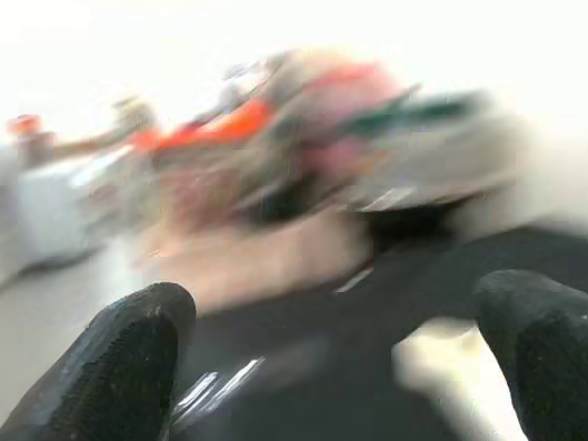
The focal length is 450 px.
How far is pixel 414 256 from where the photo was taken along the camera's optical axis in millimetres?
831

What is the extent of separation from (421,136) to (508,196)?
0.22m

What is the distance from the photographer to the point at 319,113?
1.04 metres

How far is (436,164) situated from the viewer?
92.0 cm

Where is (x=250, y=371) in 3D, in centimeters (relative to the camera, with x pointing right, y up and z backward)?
(-5.3, -18.6, -55.1)

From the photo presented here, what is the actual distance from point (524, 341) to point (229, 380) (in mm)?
504

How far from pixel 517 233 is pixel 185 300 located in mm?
874

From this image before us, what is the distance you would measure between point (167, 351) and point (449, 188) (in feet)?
2.92

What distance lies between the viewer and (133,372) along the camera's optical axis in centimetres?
7.2

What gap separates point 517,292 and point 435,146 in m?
0.88

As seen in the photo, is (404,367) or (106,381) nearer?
(106,381)

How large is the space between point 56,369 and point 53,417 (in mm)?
10

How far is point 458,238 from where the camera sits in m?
0.88

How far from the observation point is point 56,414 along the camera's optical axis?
60 millimetres

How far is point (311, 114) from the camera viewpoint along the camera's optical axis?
3.424ft

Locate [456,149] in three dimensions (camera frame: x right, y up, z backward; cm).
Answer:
(31.5, 13.7, -87.5)

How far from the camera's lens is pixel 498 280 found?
9.4 cm

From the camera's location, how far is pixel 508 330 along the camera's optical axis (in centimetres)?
8.6

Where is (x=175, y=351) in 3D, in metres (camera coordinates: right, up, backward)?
(-0.023, -0.026, -0.087)
